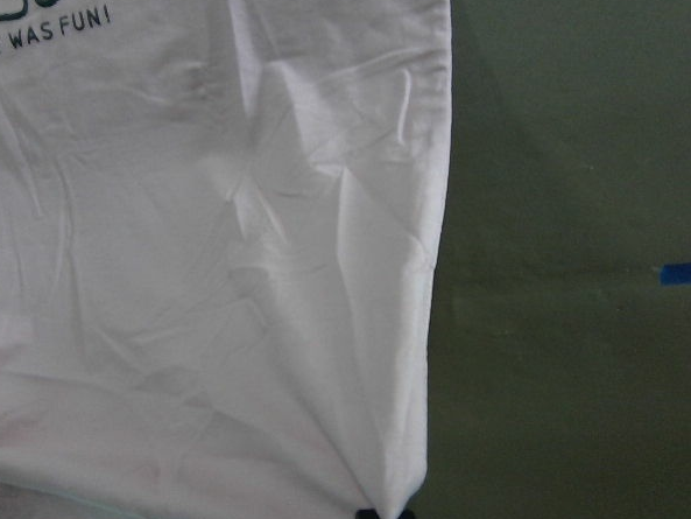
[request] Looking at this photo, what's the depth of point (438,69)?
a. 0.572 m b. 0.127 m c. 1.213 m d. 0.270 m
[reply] d. 0.270 m
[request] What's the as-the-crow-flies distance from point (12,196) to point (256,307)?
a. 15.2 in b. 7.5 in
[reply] b. 7.5 in
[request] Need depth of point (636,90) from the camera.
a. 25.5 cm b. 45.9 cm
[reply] a. 25.5 cm
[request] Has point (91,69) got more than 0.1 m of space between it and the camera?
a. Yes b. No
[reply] a. Yes
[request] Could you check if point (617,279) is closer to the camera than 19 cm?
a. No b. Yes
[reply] a. No
